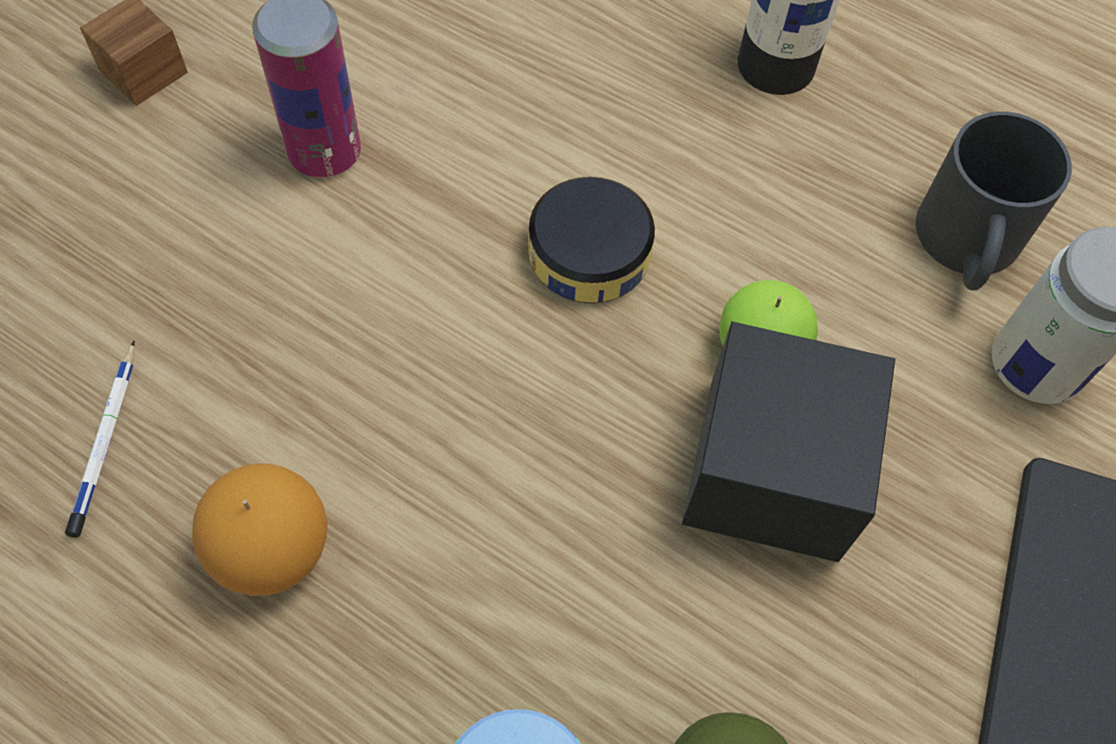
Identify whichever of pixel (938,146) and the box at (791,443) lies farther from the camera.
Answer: pixel (938,146)
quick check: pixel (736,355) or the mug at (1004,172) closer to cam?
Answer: pixel (736,355)
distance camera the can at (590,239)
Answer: 0.795 meters
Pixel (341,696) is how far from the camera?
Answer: 0.690 meters
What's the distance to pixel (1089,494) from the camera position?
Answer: 0.748 meters
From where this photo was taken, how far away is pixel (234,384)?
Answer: 0.778 meters
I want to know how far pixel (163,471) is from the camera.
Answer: 0.749 meters
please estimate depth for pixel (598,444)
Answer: 0.767 meters
